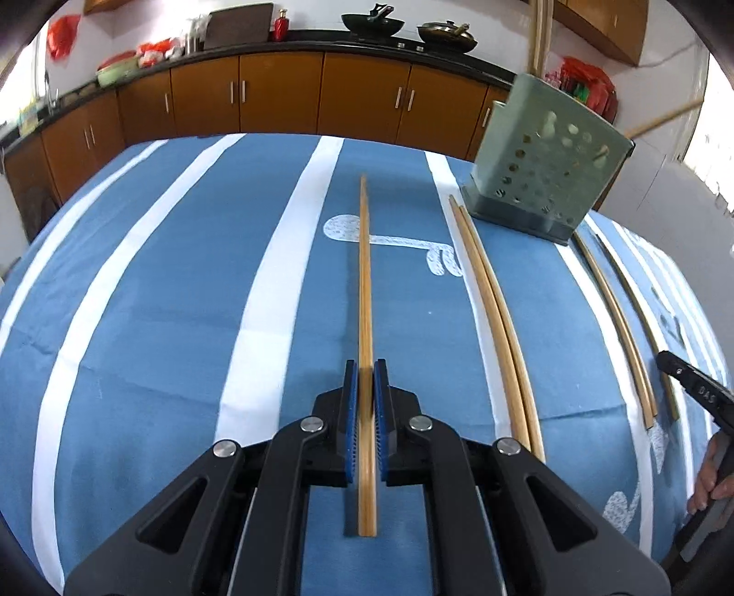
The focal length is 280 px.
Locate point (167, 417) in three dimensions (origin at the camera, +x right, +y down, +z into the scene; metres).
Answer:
(-0.091, 0.055, 0.098)

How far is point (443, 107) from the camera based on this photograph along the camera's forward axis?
105.8 cm

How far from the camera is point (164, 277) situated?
146mm

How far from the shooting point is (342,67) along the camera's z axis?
2.970ft

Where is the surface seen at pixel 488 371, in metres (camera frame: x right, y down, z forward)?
(0.067, 0.040, 0.141)

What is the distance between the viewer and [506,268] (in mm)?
201

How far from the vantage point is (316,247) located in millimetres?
181

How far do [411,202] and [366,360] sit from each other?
0.528 ft

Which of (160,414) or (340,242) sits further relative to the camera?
(340,242)

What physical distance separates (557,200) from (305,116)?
1.23 m

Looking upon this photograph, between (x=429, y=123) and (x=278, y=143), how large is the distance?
1132 mm

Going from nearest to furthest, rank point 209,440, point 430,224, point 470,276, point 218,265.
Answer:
point 209,440 → point 218,265 → point 470,276 → point 430,224

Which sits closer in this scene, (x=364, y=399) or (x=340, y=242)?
(x=364, y=399)

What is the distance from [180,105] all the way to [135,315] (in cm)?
144.3

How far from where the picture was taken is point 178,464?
86 millimetres

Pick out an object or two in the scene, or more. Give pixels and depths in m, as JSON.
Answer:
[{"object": "blue striped cloth", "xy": [151, 294], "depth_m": 0.136}]

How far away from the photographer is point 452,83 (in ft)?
3.15

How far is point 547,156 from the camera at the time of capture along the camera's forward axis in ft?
0.59
